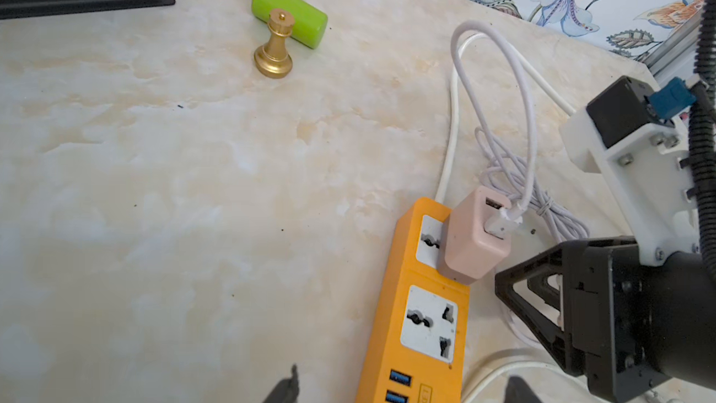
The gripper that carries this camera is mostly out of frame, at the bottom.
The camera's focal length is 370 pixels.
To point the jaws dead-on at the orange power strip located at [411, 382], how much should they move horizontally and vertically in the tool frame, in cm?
right: 0.4 centimetres and down: 8.1 centimetres
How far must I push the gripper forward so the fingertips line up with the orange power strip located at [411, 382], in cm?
around 6.7 centimetres
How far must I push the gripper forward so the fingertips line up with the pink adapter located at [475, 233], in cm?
around 11.0 centimetres
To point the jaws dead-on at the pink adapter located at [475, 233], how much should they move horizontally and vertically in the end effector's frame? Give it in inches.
right: 1.6 inches and down: 0.9 inches
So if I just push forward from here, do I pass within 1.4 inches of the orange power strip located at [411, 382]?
no
